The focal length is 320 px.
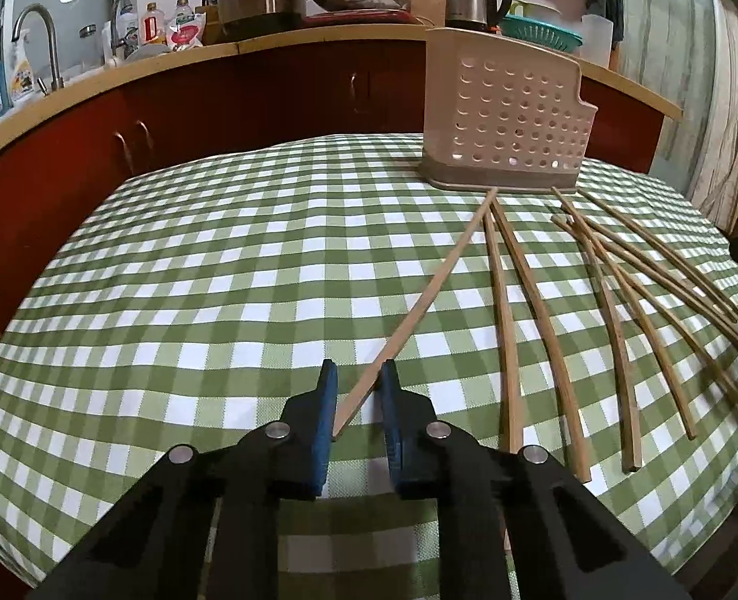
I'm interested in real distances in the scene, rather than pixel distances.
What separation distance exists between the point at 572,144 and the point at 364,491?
343mm

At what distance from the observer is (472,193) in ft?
0.874

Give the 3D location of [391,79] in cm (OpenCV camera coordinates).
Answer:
(5.4, -49.3, 58.2)

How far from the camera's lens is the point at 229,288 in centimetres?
17.5

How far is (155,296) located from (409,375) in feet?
0.527

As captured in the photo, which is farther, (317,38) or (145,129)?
(317,38)

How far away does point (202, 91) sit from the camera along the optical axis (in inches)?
21.07

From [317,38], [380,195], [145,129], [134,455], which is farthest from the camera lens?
[317,38]

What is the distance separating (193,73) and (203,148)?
0.192 m

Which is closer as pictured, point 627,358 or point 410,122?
point 627,358

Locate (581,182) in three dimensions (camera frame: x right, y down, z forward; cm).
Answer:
(27.5, -14.9, 32.0)

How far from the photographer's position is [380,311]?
163mm

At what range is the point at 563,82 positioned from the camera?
19.4cm

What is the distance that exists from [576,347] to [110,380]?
0.815ft

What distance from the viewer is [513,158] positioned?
25.4cm

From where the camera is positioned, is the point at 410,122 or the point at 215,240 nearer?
the point at 215,240

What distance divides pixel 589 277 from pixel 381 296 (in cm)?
15.2

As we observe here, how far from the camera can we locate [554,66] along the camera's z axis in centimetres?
18.2

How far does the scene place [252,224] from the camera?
22.6 cm

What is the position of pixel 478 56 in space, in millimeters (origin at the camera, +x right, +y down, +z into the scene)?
(89, -191, 184)

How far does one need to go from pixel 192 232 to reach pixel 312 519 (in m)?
0.221

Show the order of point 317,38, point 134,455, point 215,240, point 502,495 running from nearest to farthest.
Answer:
1. point 502,495
2. point 134,455
3. point 215,240
4. point 317,38

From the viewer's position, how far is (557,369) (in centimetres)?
13.1
